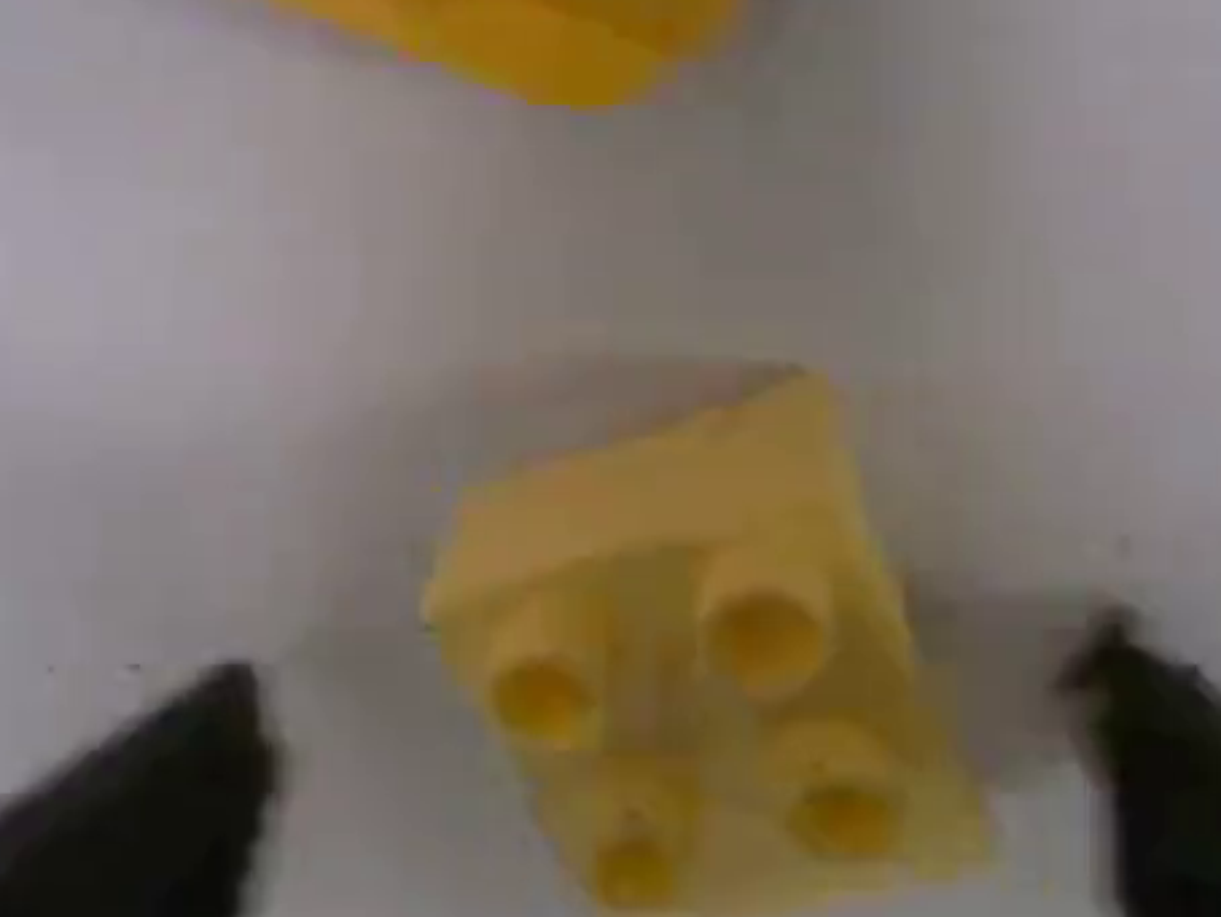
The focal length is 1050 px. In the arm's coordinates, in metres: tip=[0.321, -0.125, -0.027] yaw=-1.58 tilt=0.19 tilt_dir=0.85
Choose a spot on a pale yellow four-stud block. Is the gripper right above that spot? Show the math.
Pale yellow four-stud block: at (703, 668)
Spot straight below the gripper: (684, 711)
Error right in the image ≈ 0.004 m
Error up in the image ≈ 0.017 m
Image right, in the arm's axes = (cos(yaw), sin(yaw)) = (cos(-1.58), sin(-1.58)) = (-0.009, -1.000)
Image up, in the arm's axes = (-sin(yaw), cos(yaw)) = (1.000, -0.009)
Move = error right * image right + error up * image up = 0.004 * (-0.009, -1.000) + 0.017 * (1.000, -0.009) = (0.017, -0.004) m
Goal = tip + move = (0.321, -0.125) + (0.017, -0.004) = (0.338, -0.129) m
Length of the move = sqrt(0.017^2 + (-0.004)^2) = 0.017 m
Lined up (within 0.02 m)? 0.017 < 0.02, so yes
